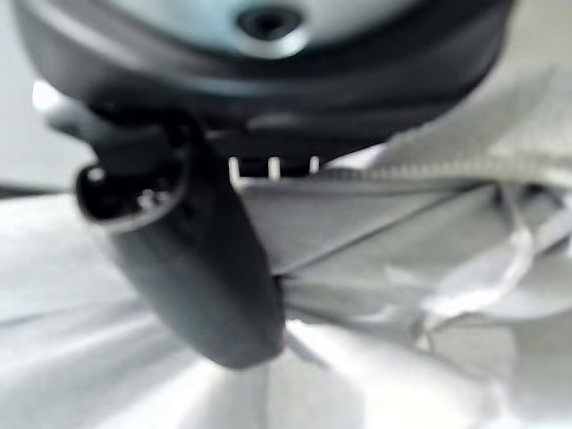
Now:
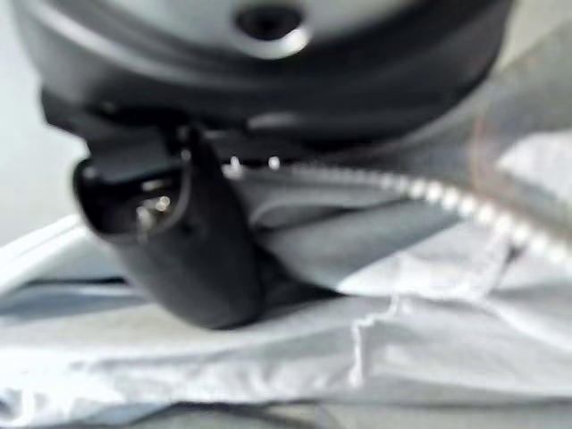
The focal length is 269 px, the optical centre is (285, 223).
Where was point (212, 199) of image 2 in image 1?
on the gripper
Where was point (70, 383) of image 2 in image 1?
out of view
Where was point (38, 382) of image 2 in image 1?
out of view
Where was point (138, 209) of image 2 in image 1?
on the gripper
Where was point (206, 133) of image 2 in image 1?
on the gripper
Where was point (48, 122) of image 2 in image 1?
on the gripper
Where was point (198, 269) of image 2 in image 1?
on the gripper
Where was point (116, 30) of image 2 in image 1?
on the gripper
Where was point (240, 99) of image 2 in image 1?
on the gripper
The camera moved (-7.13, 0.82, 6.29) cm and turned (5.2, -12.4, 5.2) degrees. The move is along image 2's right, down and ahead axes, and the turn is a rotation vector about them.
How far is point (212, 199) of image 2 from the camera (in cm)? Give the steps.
Same point in image 1: it moves with the camera, so can't triangulate
Depth ≈ 5.9 cm
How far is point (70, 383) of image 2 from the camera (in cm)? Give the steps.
Same point in image 1: out of view, so can't triangulate
Depth ≈ 11.5 cm
